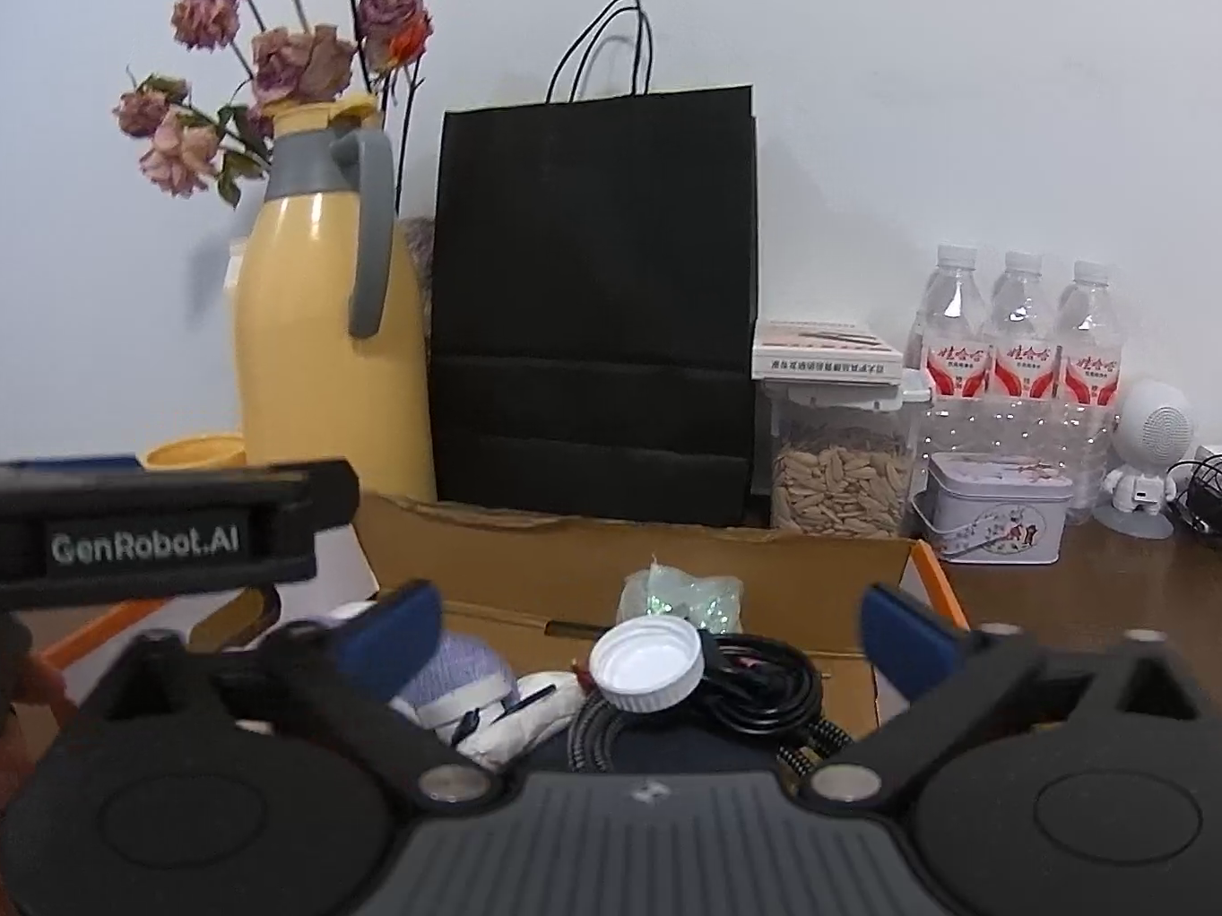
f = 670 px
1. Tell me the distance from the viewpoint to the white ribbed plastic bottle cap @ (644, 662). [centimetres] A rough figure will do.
17 cm
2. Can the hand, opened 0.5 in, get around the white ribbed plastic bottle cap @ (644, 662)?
no
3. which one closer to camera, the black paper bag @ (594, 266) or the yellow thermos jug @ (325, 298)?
the yellow thermos jug
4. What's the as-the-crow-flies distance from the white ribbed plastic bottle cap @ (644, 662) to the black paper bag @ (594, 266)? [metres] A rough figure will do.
0.36 m
